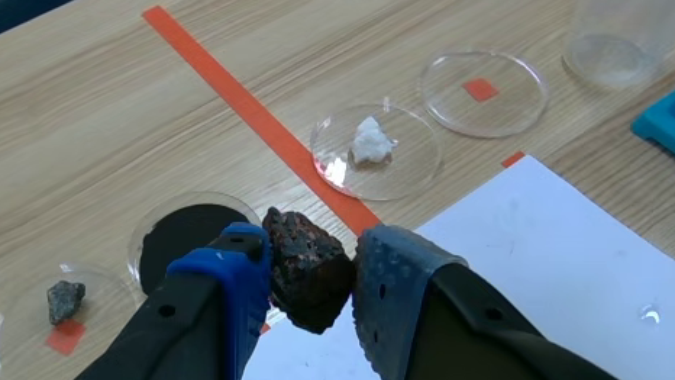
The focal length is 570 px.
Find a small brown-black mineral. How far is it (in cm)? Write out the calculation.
Location: (312, 267)
Edges: (274, 304), (326, 232)
Apparent span = sqrt((326 - 274)^2 + (304 - 232)^2) = 89 px
Real span: about 2.4 cm
Depth = focal length * real span / apparent span = 570 * 2.4 / 89 = 15.4 cm
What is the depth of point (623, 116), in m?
0.406
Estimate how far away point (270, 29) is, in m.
0.490
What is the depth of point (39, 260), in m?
0.382
